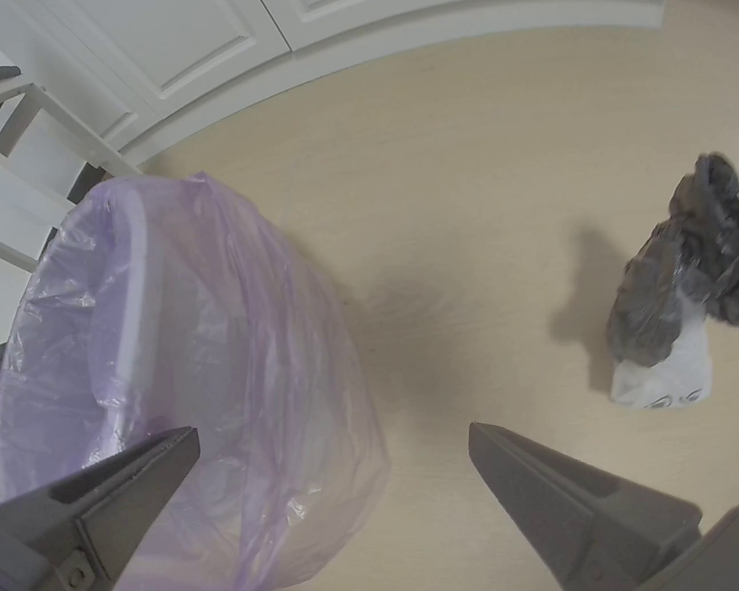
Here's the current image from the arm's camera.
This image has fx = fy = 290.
Please tell me the depth of the surface at [521, 413] as seen from the camera. Use a full sentence.
From the viewpoint of this photo, the surface at [521, 413] is 24.0 centimetres away.
Between the surface at [498, 285] and the surface at [402, 133], which is further from where the shot was taken? Use a full sentence.
Depth comparison of the surface at [402, 133] and the surface at [498, 285]: the farther is the surface at [402, 133].
Tell me the distance from the viewpoint to the surface at [423, 542]. Use a full sentence.
The distance from the camera to the surface at [423, 542] comes out to 21.9 centimetres.
